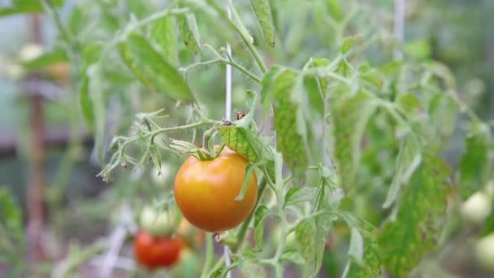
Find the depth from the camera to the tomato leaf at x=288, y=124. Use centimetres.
65 cm.
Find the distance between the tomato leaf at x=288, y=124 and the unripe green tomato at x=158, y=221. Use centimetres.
62 cm.
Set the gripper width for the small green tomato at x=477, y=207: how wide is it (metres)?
0.05 m.
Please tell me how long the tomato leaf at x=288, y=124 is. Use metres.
0.08 m.
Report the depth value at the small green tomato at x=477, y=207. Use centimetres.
124 cm.
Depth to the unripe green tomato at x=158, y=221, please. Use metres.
1.23 m.
